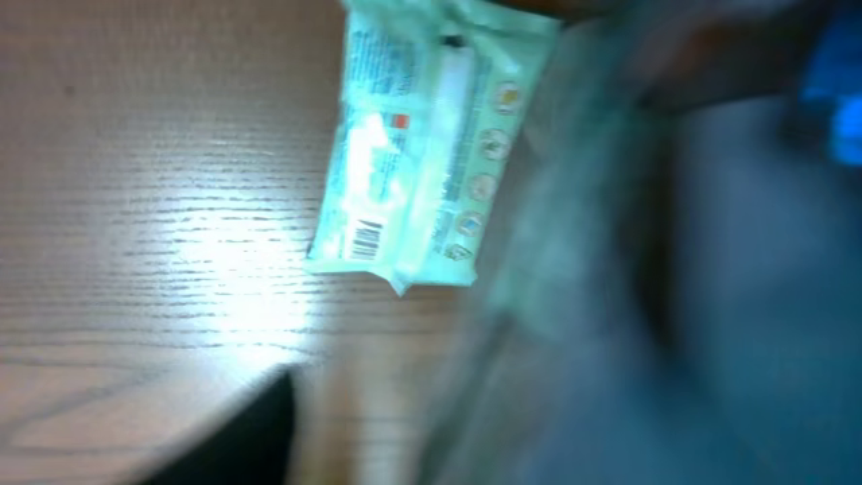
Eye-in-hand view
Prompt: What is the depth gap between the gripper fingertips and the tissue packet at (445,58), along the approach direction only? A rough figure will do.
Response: 10 cm

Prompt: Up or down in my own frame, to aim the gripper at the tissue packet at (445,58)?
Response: up

